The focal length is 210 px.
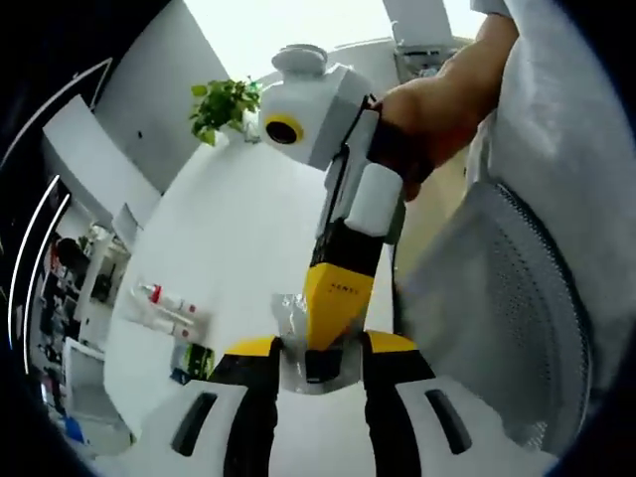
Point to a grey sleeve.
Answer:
(537, 248)

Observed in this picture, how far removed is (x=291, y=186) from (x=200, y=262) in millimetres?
317

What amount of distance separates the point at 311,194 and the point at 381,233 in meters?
0.396

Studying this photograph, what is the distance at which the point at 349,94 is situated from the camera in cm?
10.1

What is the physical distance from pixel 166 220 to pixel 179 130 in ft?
7.346

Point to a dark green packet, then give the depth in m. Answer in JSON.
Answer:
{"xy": [194, 360], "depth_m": 0.328}

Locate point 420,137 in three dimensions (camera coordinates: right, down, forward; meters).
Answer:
(0.063, -0.064, 0.112)

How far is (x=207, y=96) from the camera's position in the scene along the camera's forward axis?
701 millimetres

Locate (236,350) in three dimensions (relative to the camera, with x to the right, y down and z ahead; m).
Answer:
(-0.040, 0.052, 0.083)

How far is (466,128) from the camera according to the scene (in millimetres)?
106

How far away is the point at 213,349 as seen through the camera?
0.336 meters

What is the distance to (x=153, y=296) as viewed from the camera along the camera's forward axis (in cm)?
29.6

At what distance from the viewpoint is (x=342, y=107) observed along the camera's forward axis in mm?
103

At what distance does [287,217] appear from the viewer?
0.463 metres

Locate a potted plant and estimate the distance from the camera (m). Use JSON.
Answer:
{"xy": [224, 104], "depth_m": 0.735}

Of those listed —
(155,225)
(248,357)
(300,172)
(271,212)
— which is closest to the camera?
(248,357)

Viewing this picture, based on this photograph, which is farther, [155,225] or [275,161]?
[155,225]

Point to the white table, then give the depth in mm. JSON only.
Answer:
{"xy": [238, 229], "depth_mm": 506}

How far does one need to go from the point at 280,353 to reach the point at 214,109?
1001 mm

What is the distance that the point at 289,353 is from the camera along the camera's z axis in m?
0.103

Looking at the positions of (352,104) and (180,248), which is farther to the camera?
(180,248)
